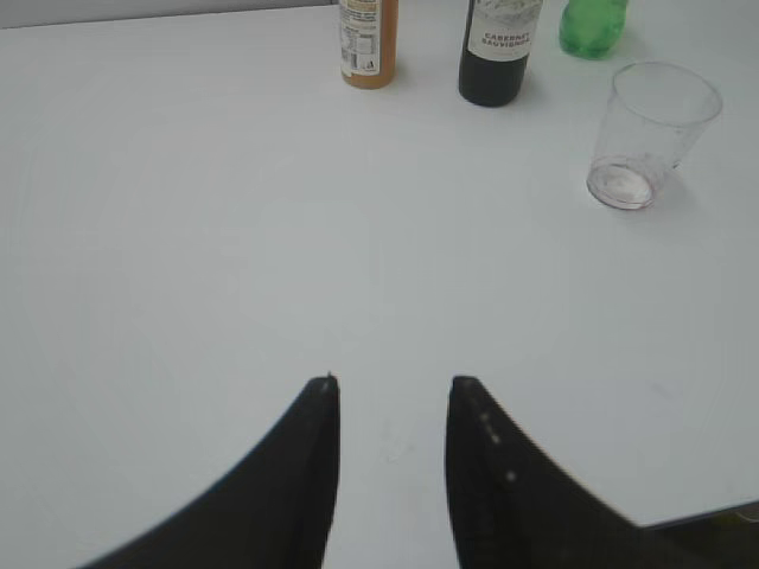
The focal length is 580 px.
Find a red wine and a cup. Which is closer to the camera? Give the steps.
Red wine: at (499, 51), depth ~ 47.4 cm
Cup: at (650, 134), depth ~ 38.7 cm
Comparison: 38.7 < 47.4
Closer: cup
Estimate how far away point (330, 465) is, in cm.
10.4
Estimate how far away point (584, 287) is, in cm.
39.6
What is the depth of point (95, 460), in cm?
30.3
